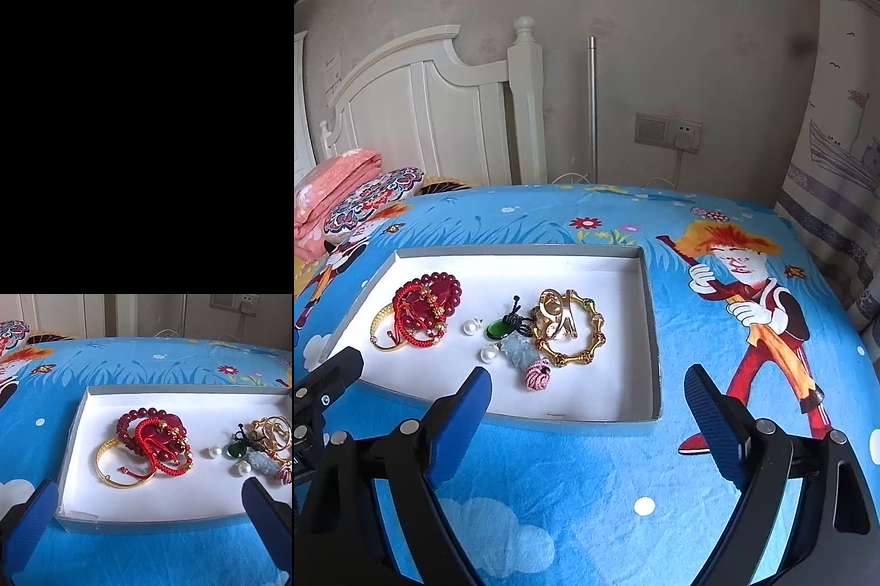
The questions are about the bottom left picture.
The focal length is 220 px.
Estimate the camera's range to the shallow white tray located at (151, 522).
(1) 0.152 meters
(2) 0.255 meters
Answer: 1
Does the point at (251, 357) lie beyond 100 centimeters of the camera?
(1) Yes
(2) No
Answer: 2
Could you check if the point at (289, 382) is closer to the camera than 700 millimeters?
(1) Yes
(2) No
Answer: 1
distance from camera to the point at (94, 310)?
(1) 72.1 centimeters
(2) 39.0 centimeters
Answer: 1
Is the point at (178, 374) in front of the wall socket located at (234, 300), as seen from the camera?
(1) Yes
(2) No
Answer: 1
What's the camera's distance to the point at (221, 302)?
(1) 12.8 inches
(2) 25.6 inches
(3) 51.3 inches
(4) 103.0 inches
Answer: 2
